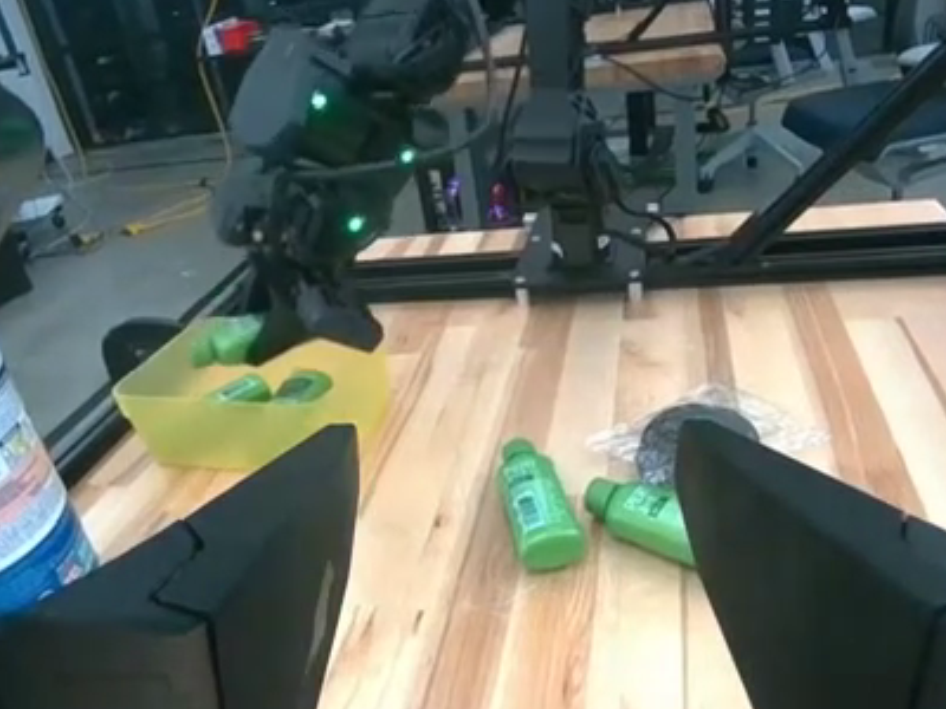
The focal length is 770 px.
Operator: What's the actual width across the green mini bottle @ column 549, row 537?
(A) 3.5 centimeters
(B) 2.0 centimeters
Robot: (A)
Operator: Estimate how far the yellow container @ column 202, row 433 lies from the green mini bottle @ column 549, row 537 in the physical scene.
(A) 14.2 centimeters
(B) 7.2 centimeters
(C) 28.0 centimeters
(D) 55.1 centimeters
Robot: (C)
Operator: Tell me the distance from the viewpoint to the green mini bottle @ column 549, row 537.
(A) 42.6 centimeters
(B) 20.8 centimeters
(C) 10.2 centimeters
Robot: (A)
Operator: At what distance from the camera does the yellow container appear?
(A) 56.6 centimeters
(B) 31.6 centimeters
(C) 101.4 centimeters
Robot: (A)
